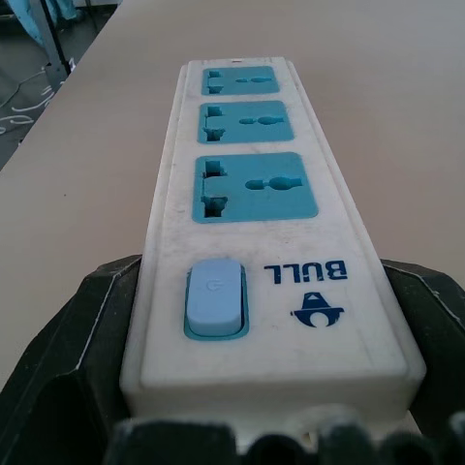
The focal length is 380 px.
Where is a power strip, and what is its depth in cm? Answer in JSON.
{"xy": [268, 326], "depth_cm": 7.3}
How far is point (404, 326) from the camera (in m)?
0.072
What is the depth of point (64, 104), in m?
0.276
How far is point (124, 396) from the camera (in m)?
0.067
